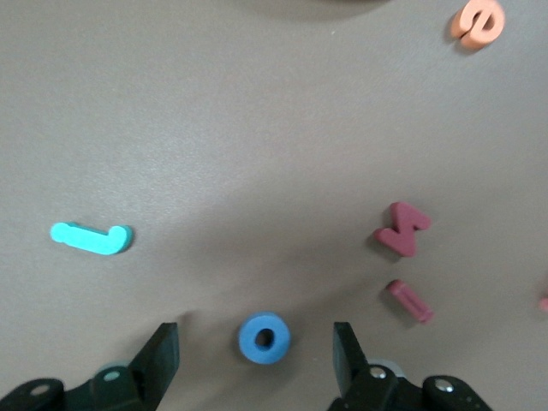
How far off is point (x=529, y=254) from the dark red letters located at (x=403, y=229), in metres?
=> A string stretched from the dark red letters located at (x=403, y=229) to point (x=529, y=254) would measure 0.086 metres.
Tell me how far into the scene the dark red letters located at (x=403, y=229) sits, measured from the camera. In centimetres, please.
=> Along the camera's viewing axis, the dark red letters located at (x=403, y=229) is 17.6 centimetres out.
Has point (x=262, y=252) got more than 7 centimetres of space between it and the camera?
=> Yes
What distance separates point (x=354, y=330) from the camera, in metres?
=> The camera sees point (x=354, y=330) at a depth of 0.180 metres.
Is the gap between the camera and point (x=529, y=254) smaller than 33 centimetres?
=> Yes
